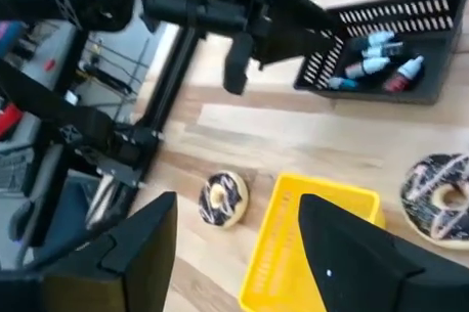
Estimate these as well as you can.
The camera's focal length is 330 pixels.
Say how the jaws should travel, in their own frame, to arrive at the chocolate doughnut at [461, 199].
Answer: Right by 20.2 centimeters, down by 8.1 centimeters, forward by 14.9 centimeters.
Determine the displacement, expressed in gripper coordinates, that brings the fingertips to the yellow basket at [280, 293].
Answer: Right by 7.1 centimeters, down by 23.0 centimeters, forward by 20.0 centimeters.
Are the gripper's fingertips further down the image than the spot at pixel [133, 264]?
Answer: No.
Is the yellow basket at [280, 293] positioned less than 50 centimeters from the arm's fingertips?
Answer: Yes.
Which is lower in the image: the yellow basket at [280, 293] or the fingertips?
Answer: The yellow basket at [280, 293].
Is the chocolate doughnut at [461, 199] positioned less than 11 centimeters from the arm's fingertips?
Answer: No.
